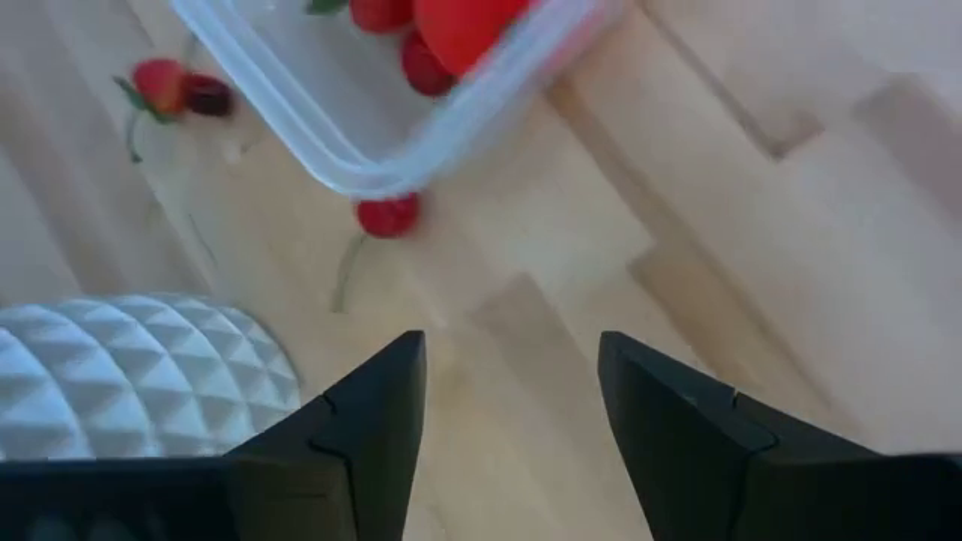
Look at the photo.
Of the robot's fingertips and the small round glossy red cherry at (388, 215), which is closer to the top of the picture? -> the small round glossy red cherry at (388, 215)
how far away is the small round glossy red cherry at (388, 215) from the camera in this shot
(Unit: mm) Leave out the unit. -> 183
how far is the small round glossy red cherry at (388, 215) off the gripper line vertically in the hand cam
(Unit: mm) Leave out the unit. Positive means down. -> -10
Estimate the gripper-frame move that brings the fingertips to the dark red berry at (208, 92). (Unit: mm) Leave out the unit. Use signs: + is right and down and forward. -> -134, -53, 138
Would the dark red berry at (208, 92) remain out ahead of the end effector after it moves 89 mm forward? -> yes
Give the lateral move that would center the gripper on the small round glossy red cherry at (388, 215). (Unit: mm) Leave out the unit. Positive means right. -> -45
